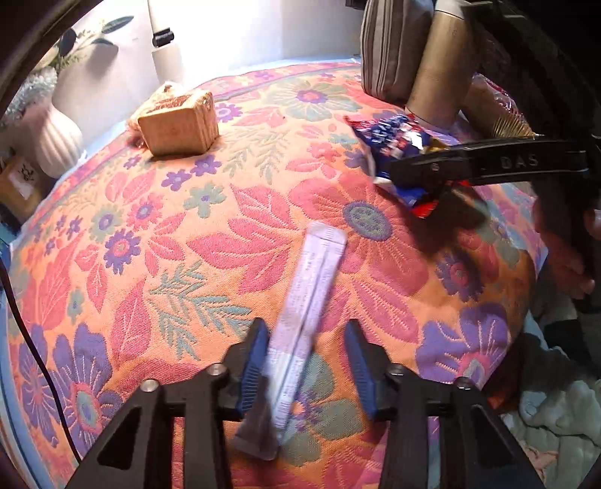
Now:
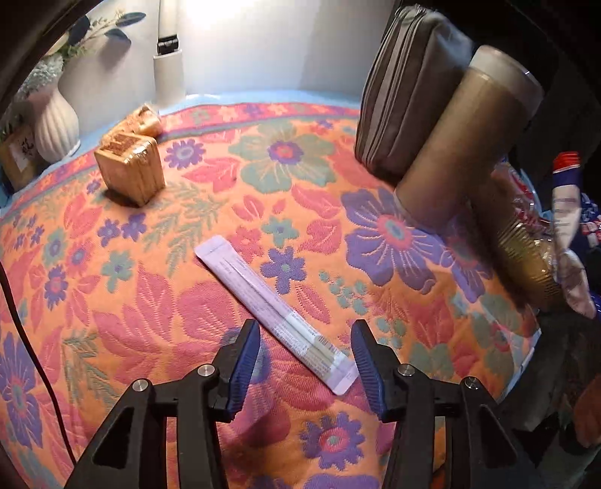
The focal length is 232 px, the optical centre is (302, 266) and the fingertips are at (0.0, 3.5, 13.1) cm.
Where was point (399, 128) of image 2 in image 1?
[398, 60]
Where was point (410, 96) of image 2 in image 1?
[400, 36]
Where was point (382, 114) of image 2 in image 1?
[382, 53]
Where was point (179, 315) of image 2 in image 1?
[295, 206]
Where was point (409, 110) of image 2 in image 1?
[402, 46]
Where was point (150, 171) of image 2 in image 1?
[211, 117]
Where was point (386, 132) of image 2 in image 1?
[388, 65]
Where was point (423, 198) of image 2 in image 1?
[429, 107]
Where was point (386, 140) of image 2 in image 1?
[390, 71]
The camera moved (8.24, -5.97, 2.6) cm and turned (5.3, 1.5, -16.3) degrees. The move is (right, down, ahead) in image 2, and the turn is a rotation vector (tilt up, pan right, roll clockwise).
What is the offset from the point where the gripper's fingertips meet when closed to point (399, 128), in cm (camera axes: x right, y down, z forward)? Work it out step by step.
Same point in image 1: (398, 60)
Lens distortion: too large to triangulate
Depth ≈ 18.1 cm
Right of the camera ≈ 9.5 cm
Down from the camera ≈ -13.4 cm
From the fingertips = (right, down, depth) - fingertips = (9.5, -13.4, 18.1) - (0.0, 3.5, 13.1) = (9.5, -16.9, 5.0) cm
Would the fingertips close on that exact spot? no
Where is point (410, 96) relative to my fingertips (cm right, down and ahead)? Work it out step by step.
Same point in image 1: (400, 36)
Lens distortion: too large to triangulate
Depth ≈ 14.9 cm
Right of the camera ≈ 9.8 cm
Down from the camera ≈ -15.3 cm
From the fingertips = (right, down, depth) - fingertips = (9.8, -15.3, 14.9) - (0.0, 3.5, 13.1) = (9.8, -18.8, 1.8) cm
Would the fingertips close on that exact spot? no
